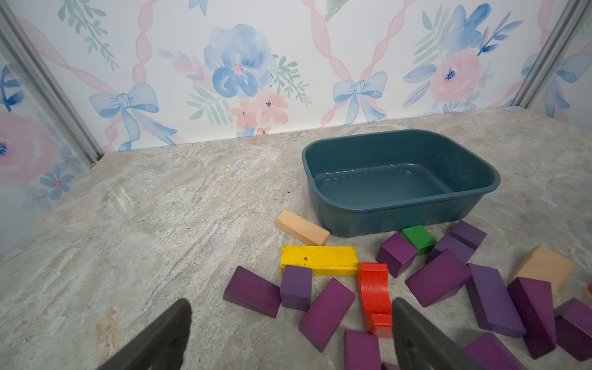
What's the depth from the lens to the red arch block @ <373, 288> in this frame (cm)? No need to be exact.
approximately 21 cm
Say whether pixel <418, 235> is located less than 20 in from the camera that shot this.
yes
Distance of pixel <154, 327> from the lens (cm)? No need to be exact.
approximately 7 cm
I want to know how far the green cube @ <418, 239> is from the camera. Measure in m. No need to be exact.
approximately 0.26 m
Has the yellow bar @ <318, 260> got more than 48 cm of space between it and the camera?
no
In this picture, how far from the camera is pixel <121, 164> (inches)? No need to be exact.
approximately 18 in
